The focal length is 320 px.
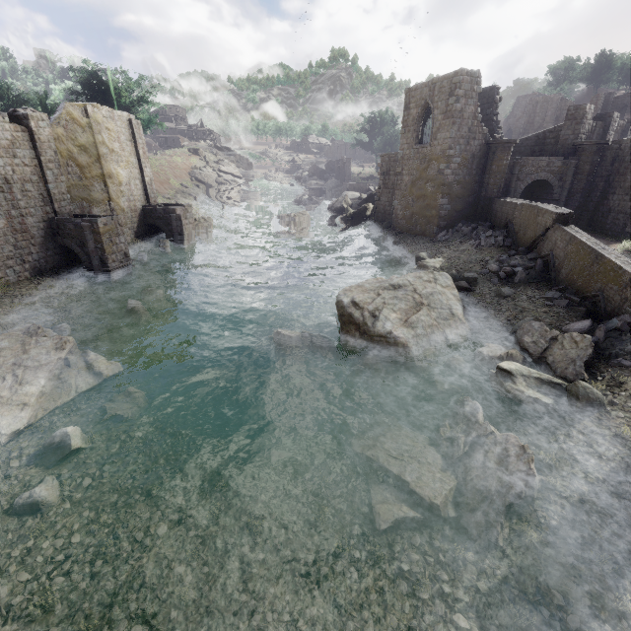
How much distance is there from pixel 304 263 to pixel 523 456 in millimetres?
21749

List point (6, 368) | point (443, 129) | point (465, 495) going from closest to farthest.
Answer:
point (465, 495), point (6, 368), point (443, 129)

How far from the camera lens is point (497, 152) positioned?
23.8 meters

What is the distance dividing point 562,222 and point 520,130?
5198cm

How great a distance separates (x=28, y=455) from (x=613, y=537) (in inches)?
598

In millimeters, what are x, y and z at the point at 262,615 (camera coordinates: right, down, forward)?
(-1087, 6189, 6504)

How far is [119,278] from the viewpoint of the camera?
67.5 feet

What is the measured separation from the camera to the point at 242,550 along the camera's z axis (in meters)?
7.59

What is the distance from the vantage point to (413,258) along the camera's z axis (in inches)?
919

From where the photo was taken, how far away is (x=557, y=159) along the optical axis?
24438 millimetres

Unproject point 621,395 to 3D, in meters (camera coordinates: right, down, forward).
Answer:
(9.61, 2.52, 9.91)

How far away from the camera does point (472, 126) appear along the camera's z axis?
76.3 feet

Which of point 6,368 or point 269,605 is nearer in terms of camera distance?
point 269,605

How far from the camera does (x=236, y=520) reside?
8227mm

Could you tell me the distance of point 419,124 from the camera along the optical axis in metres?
25.6

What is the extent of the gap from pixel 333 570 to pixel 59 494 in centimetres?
740

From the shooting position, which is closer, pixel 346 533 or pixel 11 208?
pixel 346 533

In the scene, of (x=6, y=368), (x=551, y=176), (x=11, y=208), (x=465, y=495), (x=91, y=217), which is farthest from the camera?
(x=551, y=176)

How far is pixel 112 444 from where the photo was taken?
9.96 m

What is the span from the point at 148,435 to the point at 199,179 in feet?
190

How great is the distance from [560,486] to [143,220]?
105 ft

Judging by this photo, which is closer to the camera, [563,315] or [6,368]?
[6,368]

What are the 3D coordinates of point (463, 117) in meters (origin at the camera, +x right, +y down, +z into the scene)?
(10.68, -14.22, 22.70)
